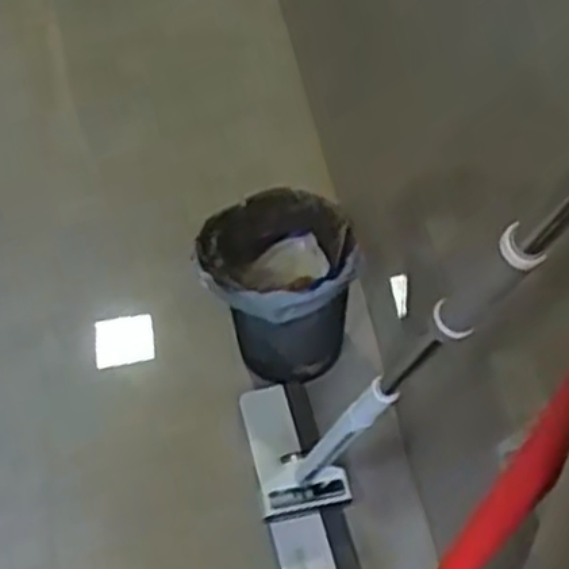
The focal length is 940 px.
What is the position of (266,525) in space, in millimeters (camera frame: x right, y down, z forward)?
(-28, 387, 1512)

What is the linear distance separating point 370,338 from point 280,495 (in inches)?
15.96

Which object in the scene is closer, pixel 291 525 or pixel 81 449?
pixel 291 525

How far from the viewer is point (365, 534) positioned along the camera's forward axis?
154.0cm

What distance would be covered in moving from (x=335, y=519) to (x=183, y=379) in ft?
1.223

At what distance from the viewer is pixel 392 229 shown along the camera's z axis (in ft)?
5.081

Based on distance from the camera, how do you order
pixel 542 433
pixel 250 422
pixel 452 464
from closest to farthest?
pixel 542 433
pixel 452 464
pixel 250 422

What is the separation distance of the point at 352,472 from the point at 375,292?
0.328m

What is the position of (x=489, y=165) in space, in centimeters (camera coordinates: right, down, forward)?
(30.8, -17.8, 140.6)

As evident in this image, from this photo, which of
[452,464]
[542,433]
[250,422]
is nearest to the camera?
[542,433]

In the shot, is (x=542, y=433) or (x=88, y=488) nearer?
(x=542, y=433)

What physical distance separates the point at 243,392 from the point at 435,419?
372mm

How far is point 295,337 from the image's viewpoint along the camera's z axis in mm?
1541

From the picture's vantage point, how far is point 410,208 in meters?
1.521

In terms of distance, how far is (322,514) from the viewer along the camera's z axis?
1.512 metres

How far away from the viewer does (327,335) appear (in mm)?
1571

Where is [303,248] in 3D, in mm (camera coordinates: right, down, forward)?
(32, -61, 1566)

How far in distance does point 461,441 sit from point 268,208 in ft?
1.590

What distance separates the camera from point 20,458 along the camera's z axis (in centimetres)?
177.5

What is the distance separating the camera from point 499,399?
53.08 inches

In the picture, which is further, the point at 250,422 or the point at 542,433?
the point at 250,422

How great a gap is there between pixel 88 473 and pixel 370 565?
1.781ft

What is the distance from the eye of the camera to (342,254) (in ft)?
4.857
